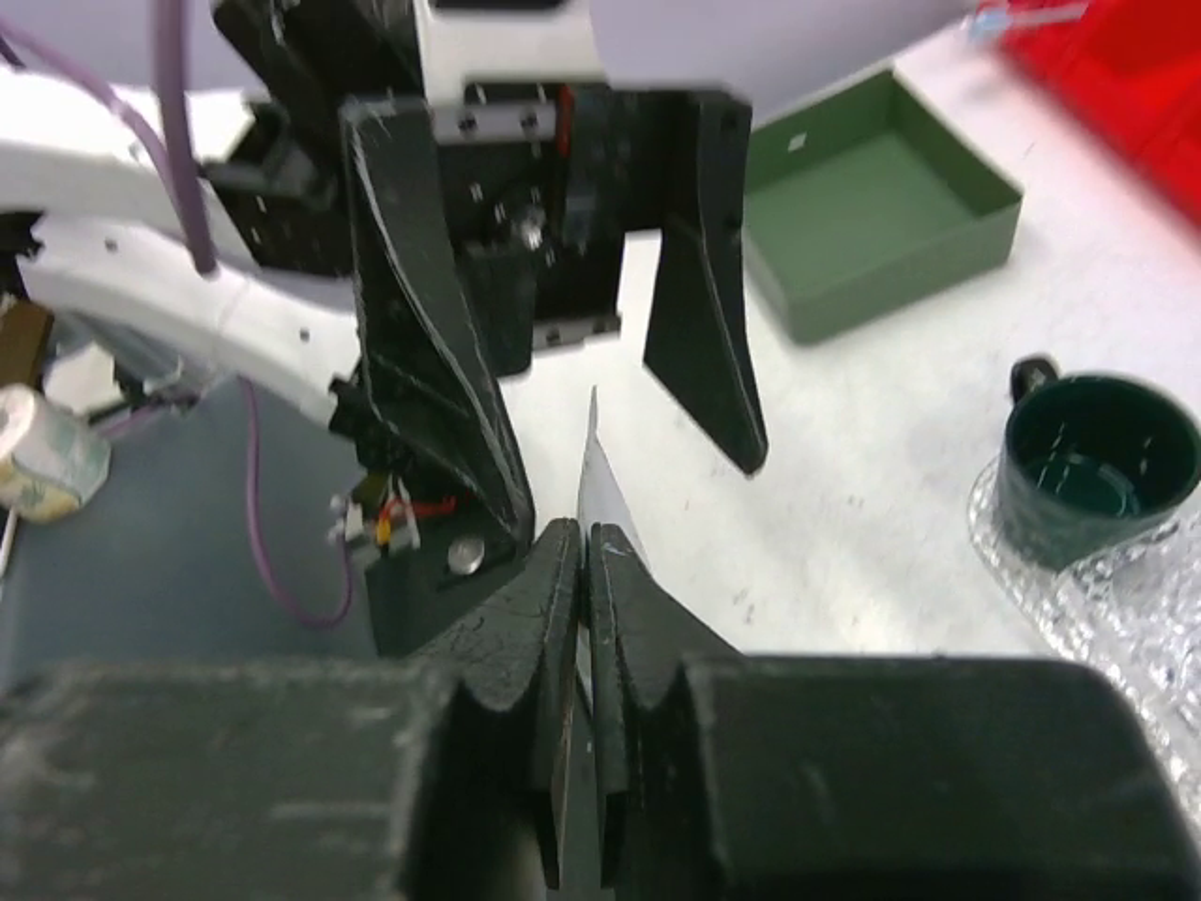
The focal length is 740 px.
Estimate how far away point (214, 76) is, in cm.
64.0
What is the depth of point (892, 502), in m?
0.49
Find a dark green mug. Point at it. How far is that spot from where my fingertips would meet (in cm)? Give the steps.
Where the fingertips would meet: at (582, 541), depth: about 14.9 cm
Dark green mug: at (1102, 451), depth: about 43.2 cm
Ahead = object depth - fingertip depth = 43.2 - 14.9 = 28.3 cm
Right of the fingertips: about 30.2 cm
Down from the fingertips: about -1.7 cm
Distance = sqrt(ahead^2 + right^2 + down^2) = sqrt(28.3^2 + 30.2^2 + (-1.7)^2) = 41.4 cm
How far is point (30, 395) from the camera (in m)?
0.71
